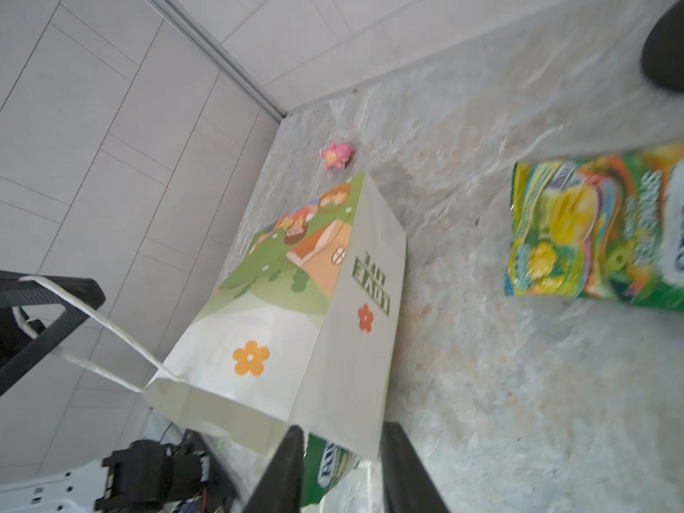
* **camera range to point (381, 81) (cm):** 57.7
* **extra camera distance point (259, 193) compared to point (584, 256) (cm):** 51.5
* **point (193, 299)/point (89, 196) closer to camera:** point (89, 196)
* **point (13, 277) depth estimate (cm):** 18.6
